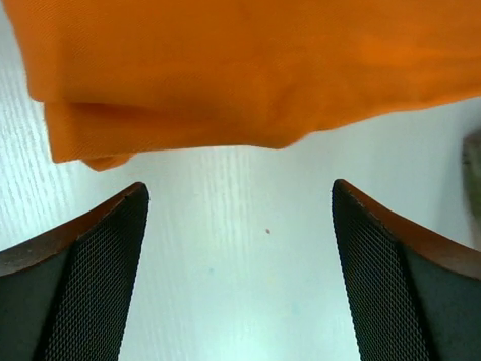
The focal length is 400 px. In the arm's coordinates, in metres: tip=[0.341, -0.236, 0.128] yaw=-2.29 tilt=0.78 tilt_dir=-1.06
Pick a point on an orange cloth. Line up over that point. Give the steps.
Orange cloth: at (181, 20)
Spot straight below the gripper: (183, 143)
Error right in the picture ≈ -0.005 m
Error up in the picture ≈ 0.071 m
Picture right, in the arm's axes = (cos(yaw), sin(yaw)) = (cos(-2.29), sin(-2.29)) = (-0.659, -0.752)
Picture up, in the arm's axes = (-sin(yaw), cos(yaw)) = (0.752, -0.659)
Move = error right × picture right + error up × picture up = -0.005 × (-0.659, -0.752) + 0.071 × (0.752, -0.659) = (0.057, -0.043) m
New position = tip + move = (0.341, -0.236) + (0.057, -0.043) = (0.398, -0.279) m
Length of the move = √(0.057² + (-0.043)²) = 0.071 m
Lined up already (within 0.02 m)? 0.071 ≥ 0.02, so no
